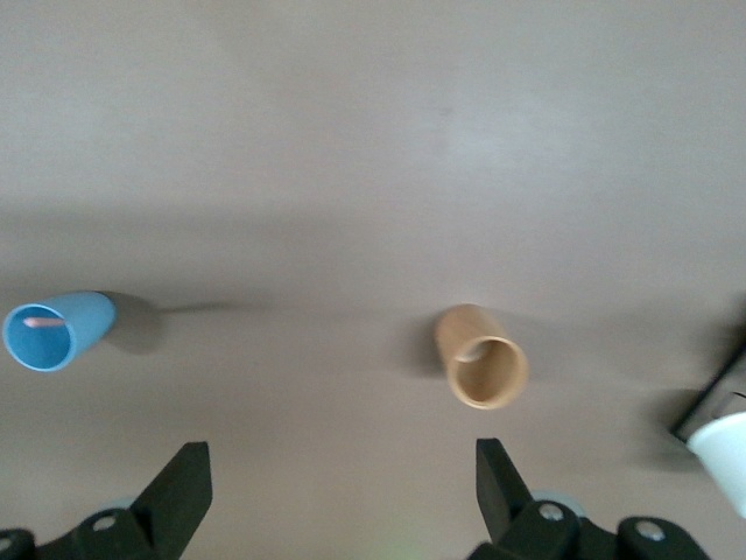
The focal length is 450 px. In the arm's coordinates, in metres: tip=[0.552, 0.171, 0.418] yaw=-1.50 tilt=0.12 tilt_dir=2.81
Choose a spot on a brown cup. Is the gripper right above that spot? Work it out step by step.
Brown cup: pixel (480, 368)
Going straight down, the gripper lands at: (378, 255)
Gap right in the image ≈ 0.128 m
Gap up in the image ≈ -0.136 m
Image right, in the arm's axes = (cos(yaw), sin(yaw)) = (cos(-1.50), sin(-1.50)) = (0.071, -0.997)
Image up, in the arm's axes = (-sin(yaw), cos(yaw)) = (0.997, 0.071)
Move = gap right × image right + gap up × image up = 0.128 × (0.071, -0.997) + (-0.136) × (0.997, 0.071) = (-0.127, -0.137) m
Target = tip + move = (0.552, 0.171) + (-0.127, -0.137) = (0.425, 0.034) m
Length of the move = √((-0.127)² + (-0.137)²) = 0.187 m
Lined up (within 0.02 m)? 0.187 ≥ 0.02, so no
